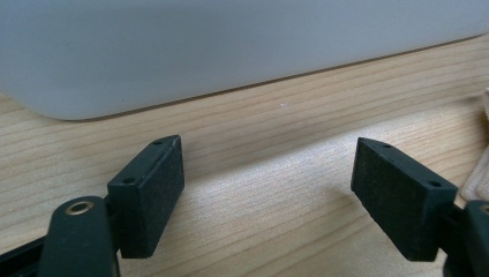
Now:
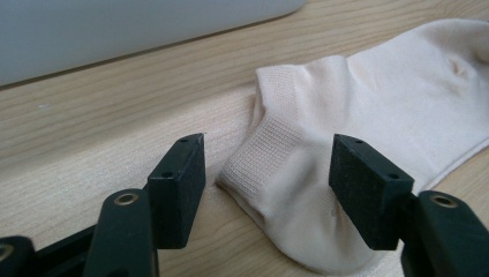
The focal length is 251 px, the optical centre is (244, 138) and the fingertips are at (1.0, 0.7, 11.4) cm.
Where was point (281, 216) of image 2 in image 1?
out of view
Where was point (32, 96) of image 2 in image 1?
[273, 95]
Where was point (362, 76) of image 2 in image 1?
out of view
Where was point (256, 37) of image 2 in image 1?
[454, 55]
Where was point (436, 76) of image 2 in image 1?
out of view
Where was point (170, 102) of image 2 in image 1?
[391, 112]
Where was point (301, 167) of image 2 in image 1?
out of view
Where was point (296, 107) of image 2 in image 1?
out of view
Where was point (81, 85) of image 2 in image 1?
[309, 89]
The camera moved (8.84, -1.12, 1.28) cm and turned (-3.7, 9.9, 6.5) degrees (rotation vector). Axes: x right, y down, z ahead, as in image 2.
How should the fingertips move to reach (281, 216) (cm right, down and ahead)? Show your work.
Match in image 1: out of view, so can't triangulate
Estimated depth ≈ 9.1 cm
Right of the camera = (x - centre x) × depth / focal length = (281 - 244) × 9.1 / 251 = 1.3 cm
Down from the camera = (y - centre y) × depth / focal length = (216 - 138) × 9.1 / 251 = 2.8 cm
Offset = (right, down, depth) - fingertips = (1.3, 2.8, 9.1) - (1.0, 0.7, 11.4) = (0.3, 2.1, -2.3) cm
Between the fingers? maybe
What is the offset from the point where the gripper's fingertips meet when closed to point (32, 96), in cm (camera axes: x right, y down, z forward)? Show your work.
Match in image 1: (273, 95)
Lens distortion: small
Corrected for the turn = (273, 95) rotated by (3.7, -9.9, -6.5) degrees = (224, 78)
Parallax in x = 224 - 32 = 192 px
Pixels from centre = 224 - 244 = -20 px
Depth = (focal length × move right - pixels from centre × move ahead) / parallax = (251 × 8.84 - (-20) × 1.28) / 192 = (2218.84 - (-25.6)) / 192 = 2244.44 / 192 = 11.7 cm
Right of the camera = (x - centre x) × depth / focal length = (32 - 244) × 11.7 / 251 = -9.9 cm
Down from the camera = (y - centre y) × depth / focal length = (96 - 138) × 11.7 / 251 = -2.0 cm
Offset = (right, down, depth) - fingertips = (-9.9, -2.0, 11.7) - (1.0, 0.7, 11.4) = (-10.9, -2.7, 0.3) cm
Between the fingers? no
